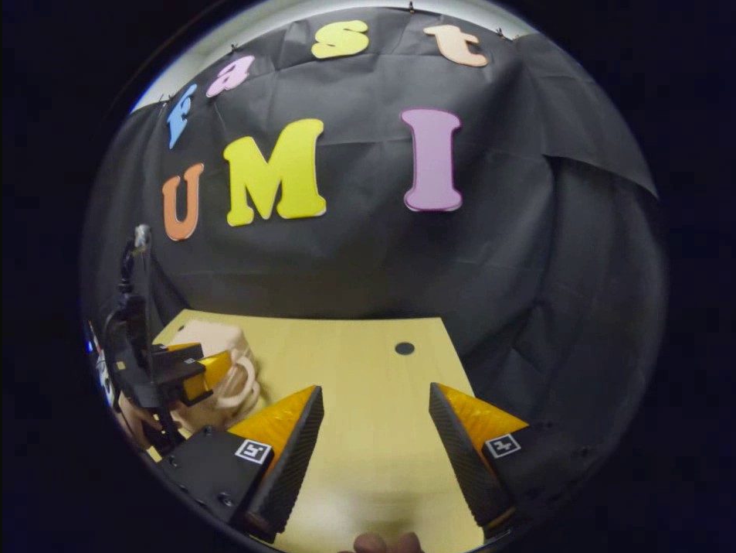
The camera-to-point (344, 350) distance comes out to 0.67 m.
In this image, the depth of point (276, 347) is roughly 0.68 m.
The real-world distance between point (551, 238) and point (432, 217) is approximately 0.43 m.
